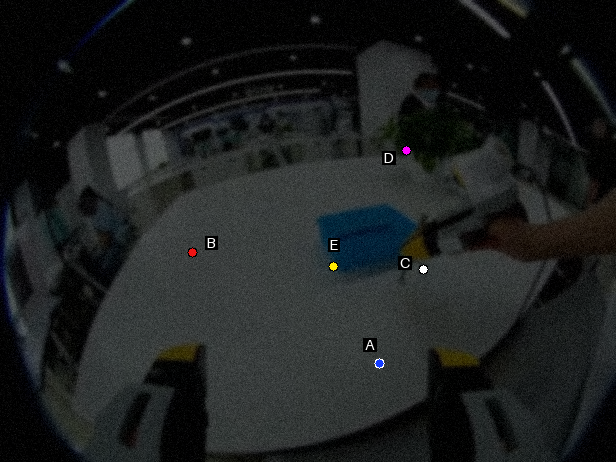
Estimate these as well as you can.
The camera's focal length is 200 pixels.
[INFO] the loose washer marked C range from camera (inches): 12.9
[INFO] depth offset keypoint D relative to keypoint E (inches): 12.4
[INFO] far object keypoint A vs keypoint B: keypoint B
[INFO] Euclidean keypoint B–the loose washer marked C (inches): 20.5
